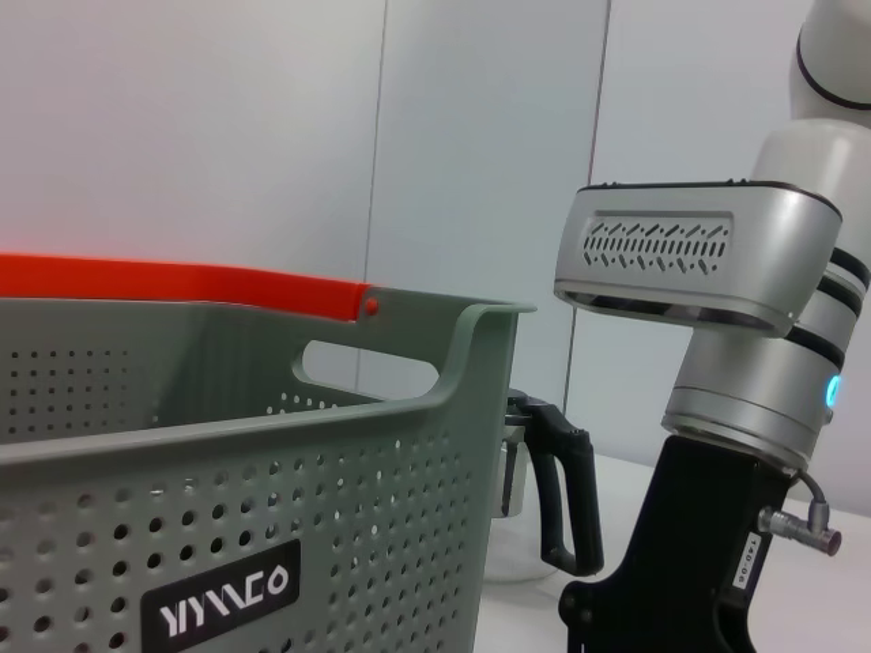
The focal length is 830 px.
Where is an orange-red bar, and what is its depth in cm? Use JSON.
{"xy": [177, 279], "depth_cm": 51.0}
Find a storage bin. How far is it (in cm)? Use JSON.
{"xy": [271, 502], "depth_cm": 26.4}
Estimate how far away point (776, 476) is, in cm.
31.4
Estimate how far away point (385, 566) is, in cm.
31.5
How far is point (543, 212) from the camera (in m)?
0.880
